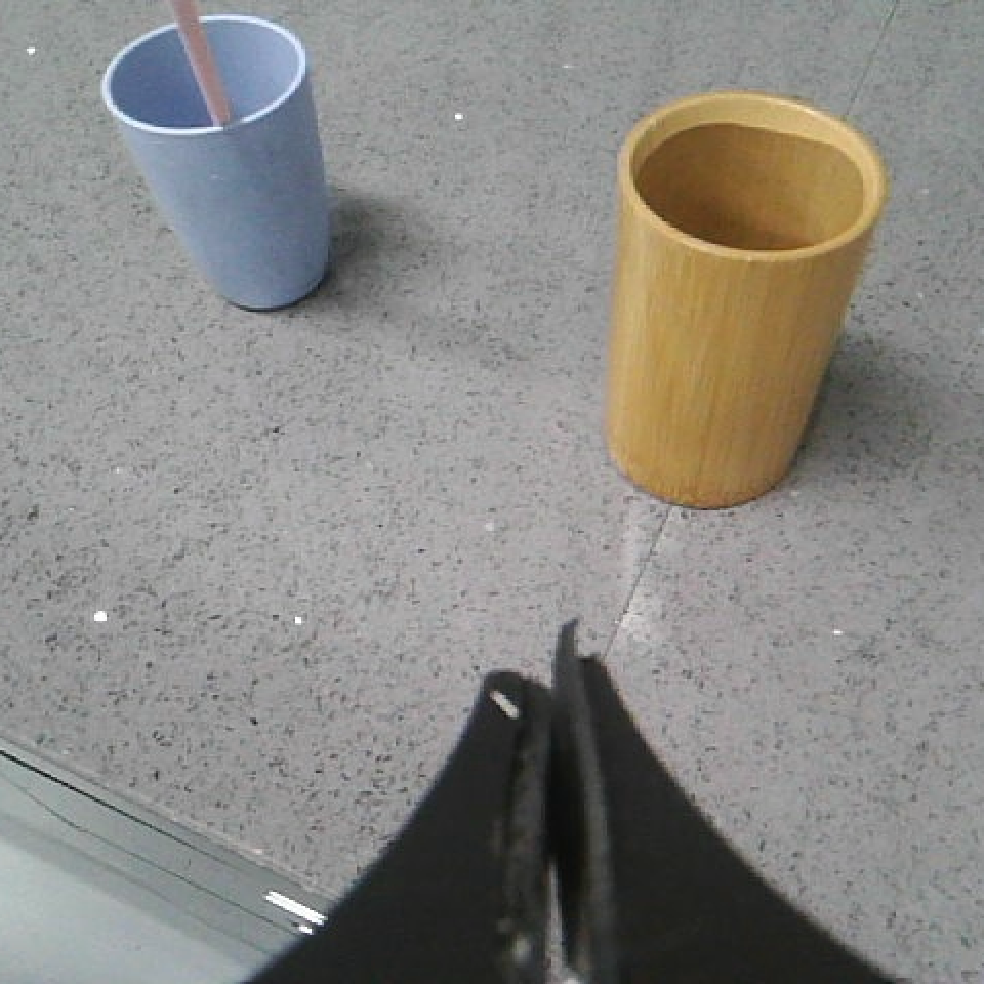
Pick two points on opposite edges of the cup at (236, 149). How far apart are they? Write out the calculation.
Actual span ≈ 7.5 cm
Edge pixels: (149, 194), (314, 111)
Span in pixels = √((314 − 149)² + (194 − 111)²) = 185 px
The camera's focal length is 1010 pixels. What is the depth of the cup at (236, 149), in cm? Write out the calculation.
Depth = focal length × actual span / span in pixels = 1010 × 7.5 / 185 = 40.9 cm
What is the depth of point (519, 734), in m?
0.095
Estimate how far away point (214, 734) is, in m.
0.348
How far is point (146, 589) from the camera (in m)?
0.382
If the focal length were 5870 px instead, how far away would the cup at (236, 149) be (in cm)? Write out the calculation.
Depth = focal length × actual span / span in pixels = 5870 × 7.5 / 185 = 238.0 cm
